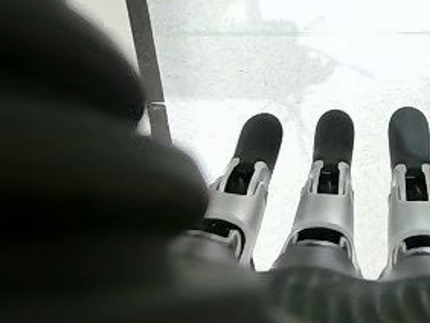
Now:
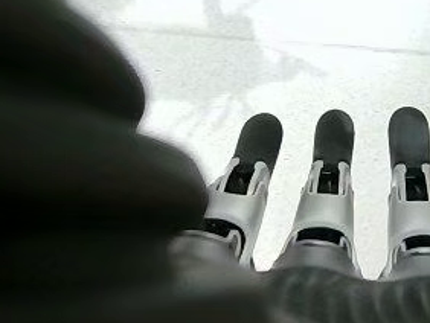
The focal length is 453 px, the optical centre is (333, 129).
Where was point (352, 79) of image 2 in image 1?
[428, 65]
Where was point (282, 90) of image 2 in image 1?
[358, 80]
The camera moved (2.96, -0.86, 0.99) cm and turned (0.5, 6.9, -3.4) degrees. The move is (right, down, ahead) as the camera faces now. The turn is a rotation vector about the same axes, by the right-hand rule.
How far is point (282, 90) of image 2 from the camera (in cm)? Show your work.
Same point in image 1: (358, 80)
Lens distortion: small
With the camera's turn undone = (358, 80) rotated by (-0.5, -6.9, 3.4) degrees = (306, 84)
Disparity in x = 306 - 282 = 24 px
Pixels from centre = 306 - 333 = -27 px
Depth = (focal length * move right - pixels from centre * move ahead) / disparity = (453 * 2.96 - (-27) * 0.99) / 24 = (1340.88 - (-26.73)) / 24 = 1367.61 / 24 = 57.0 cm
